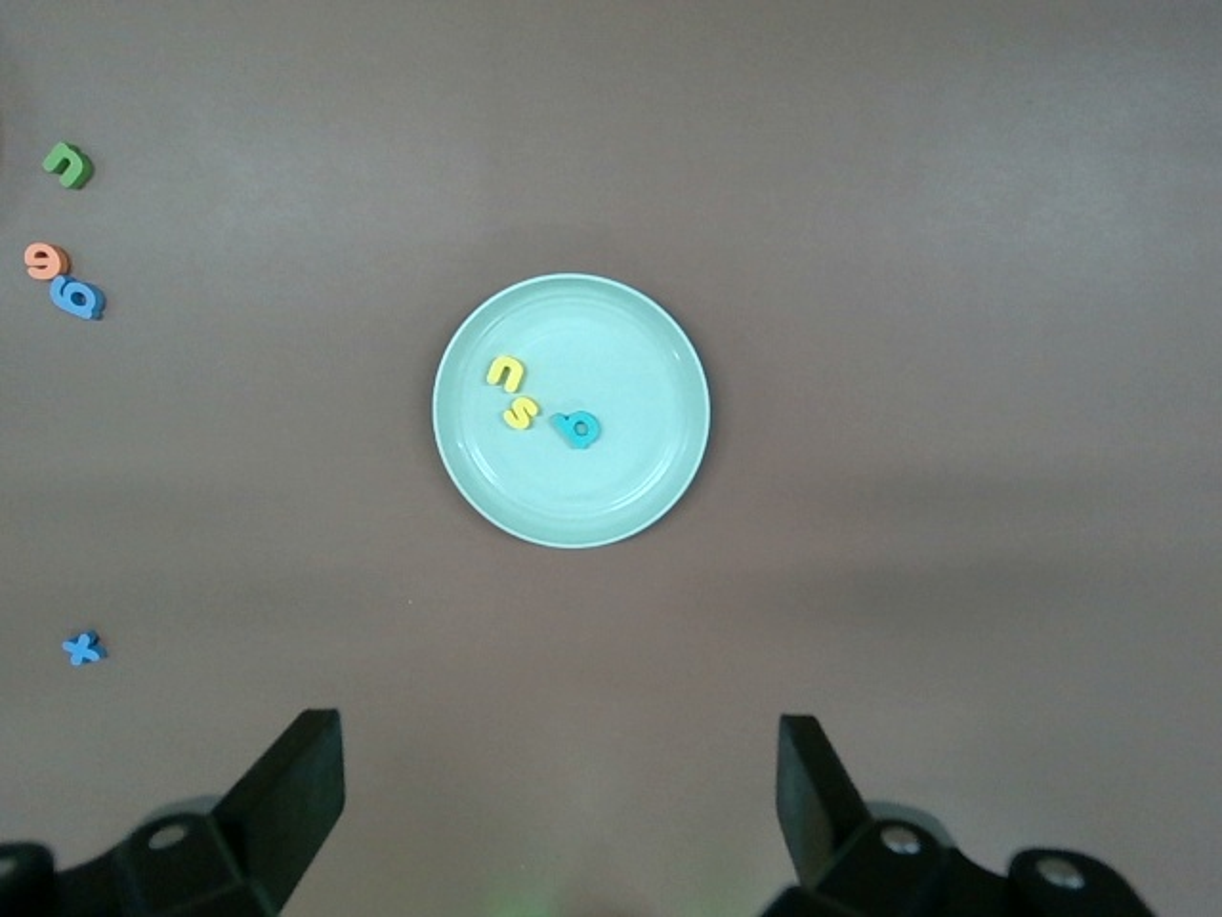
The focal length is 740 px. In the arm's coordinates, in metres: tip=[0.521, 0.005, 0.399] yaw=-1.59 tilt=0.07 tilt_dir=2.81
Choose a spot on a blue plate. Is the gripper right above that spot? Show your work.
Blue plate: at (600, 352)
Spot straight below the gripper: (607, 444)
Error right in the picture ≈ -0.004 m
Error up in the picture ≈ 0.069 m
Picture right, in the arm's axes = (cos(yaw), sin(yaw)) = (cos(-1.59), sin(-1.59)) = (-0.019, -1.000)
Picture up, in the arm's axes = (-sin(yaw), cos(yaw)) = (1.000, -0.019)
Move = error right × picture right + error up × picture up = -0.004 × (-0.019, -1.000) + 0.069 × (1.000, -0.019) = (0.069, 0.003) m
Goal = tip + move = (0.521, 0.005) + (0.069, 0.003) = (0.590, 0.008) m
Length of the move = √(0.069² + 0.003²) = 0.069 m
Lined up (within 0.02 m)? 0.069 ≥ 0.02, so no
